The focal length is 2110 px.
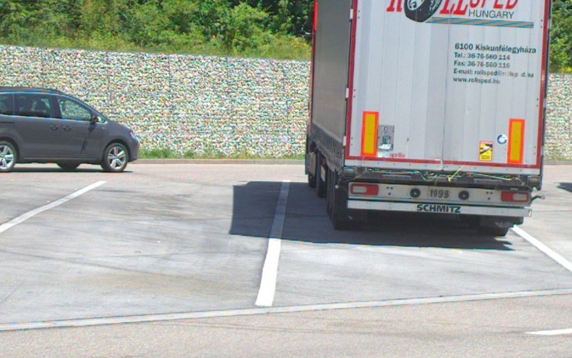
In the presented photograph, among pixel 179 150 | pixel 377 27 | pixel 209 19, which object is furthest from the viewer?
pixel 209 19

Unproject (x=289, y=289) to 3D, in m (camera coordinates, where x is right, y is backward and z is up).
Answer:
(0.03, -20.59, -1.08)

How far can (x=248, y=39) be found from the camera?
191ft

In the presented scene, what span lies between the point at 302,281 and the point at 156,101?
102 feet

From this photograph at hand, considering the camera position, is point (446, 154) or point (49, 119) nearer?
point (446, 154)

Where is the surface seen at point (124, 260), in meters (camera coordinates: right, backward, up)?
(-1.75, -22.83, -0.88)

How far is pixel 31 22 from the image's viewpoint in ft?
171

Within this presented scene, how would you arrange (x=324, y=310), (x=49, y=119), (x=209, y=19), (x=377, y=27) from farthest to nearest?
1. (x=209, y=19)
2. (x=49, y=119)
3. (x=377, y=27)
4. (x=324, y=310)

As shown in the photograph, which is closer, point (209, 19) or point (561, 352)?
point (561, 352)

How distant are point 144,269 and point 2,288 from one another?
2625mm

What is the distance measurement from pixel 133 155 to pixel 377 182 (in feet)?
55.0

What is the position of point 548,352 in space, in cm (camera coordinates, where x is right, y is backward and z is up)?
(186, -1492, -122)

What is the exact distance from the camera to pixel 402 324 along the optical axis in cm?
1736

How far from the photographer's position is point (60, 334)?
16.2m

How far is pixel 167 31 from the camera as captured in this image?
55675 millimetres

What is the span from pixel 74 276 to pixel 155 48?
33431mm

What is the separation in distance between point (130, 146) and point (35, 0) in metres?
8.94

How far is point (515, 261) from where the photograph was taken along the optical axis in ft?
81.9

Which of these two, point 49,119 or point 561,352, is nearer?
point 561,352

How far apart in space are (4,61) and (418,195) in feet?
74.9

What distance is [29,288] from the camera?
1970 cm

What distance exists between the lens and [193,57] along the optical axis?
53.5 meters

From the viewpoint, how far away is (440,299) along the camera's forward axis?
2071 cm
